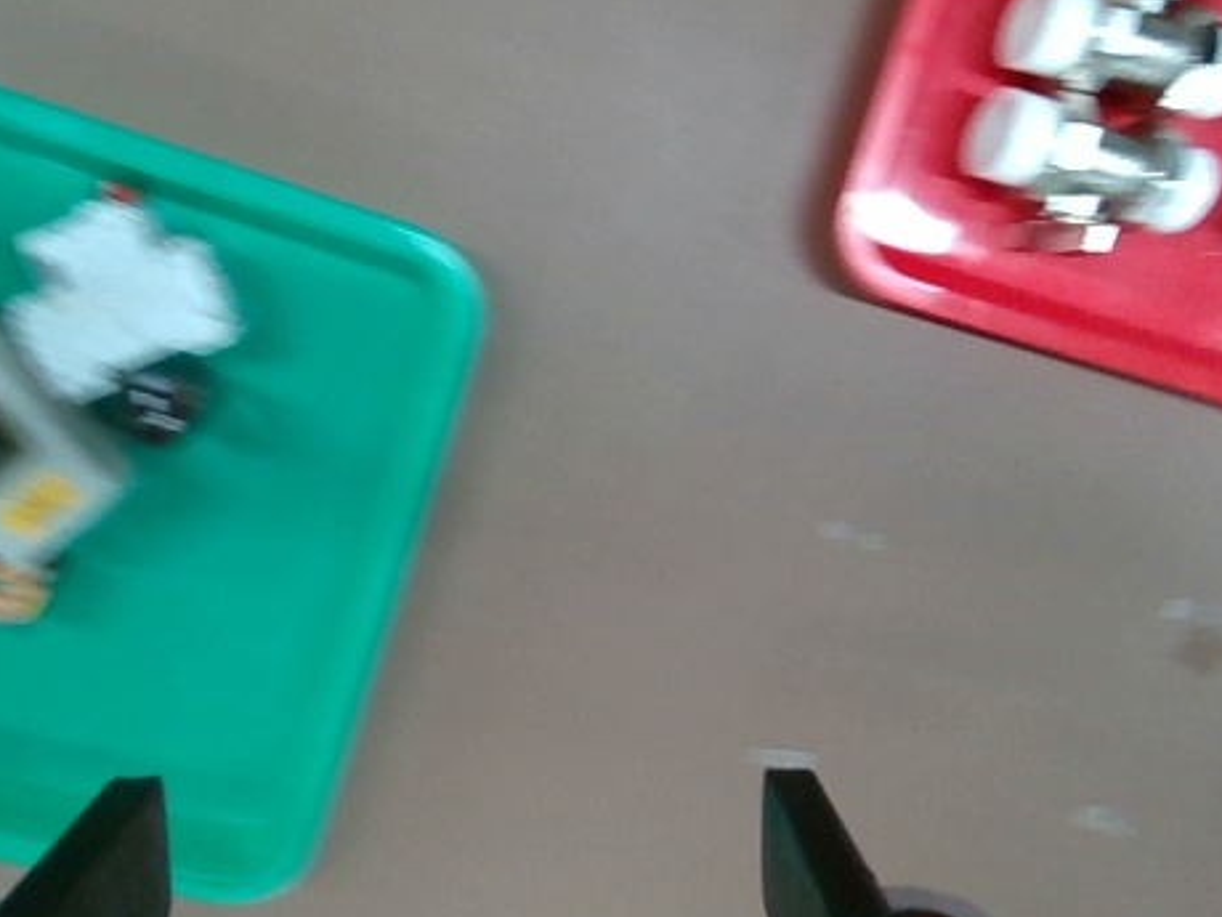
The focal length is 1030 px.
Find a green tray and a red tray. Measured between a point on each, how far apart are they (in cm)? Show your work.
Green tray: at (203, 652), depth ~ 48.4 cm
Red tray: at (1202, 314), depth ~ 52.1 cm
Offset in the image plane ~ 52.3 cm
Depth offset = 52.1 - 48.4 = 3.7 cm
Straight-line distance = sqrt(offset in the image plane**2 + depth offset**2) = sqrt(52.3**2 + 3.7**2) = 52.4 cm
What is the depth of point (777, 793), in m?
0.14
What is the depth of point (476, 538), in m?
0.50
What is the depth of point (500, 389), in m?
0.48
